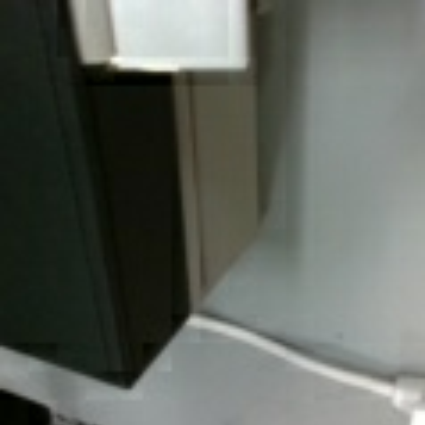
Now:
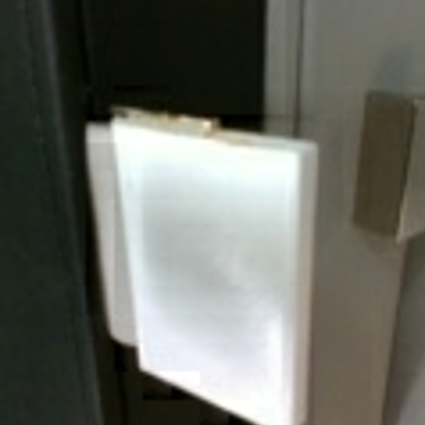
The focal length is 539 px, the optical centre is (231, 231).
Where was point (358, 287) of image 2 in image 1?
[231, 74]
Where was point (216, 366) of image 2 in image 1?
[183, 33]
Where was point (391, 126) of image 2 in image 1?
out of view
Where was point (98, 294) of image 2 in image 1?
[67, 22]
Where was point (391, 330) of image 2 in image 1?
[255, 123]
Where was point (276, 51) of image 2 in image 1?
out of view
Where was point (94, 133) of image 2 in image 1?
out of view
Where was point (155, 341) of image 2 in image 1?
[130, 34]
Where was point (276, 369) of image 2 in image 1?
[229, 12]
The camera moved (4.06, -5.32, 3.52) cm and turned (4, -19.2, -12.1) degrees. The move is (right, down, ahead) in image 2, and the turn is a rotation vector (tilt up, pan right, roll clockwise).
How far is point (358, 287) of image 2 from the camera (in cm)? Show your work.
Same point in image 1: (231, 74)
Lens distortion: small
Without the rotation = (231, 74) rotated by (-4, 19.2, 12.1) degrees = (447, 128)
Disparity in y = 128 - 287 = -159 px
Pixels from centre = 128 - 231 = -103 px
Depth = (focal length × move down - pixels from centre × move ahead) / disparity = (539 × (-5.32) - (-103) × 3.52) / (-159) = (-2867.48 - (-362.56)) / (-159) = -2504.92 / (-159) = 15.8 cm
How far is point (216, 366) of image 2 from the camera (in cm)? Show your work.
Same point in image 1: (183, 33)
Lens distortion: small
Without the rotation = (183, 33) rotated by (-4, 19.2, 12.1) degrees = (404, 82)
Disparity in y = 82 - 366 = -284 px
Pixels from centre = 82 - 231 = -149 px
Depth = (focal length × move down - pixels from centre × move ahead) / disparity = (539 × (-5.32) - (-149) × 3.52) / (-284) = (-2867.48 - (-524.48)) / (-284) = -2343 / (-284) = 8.2 cm
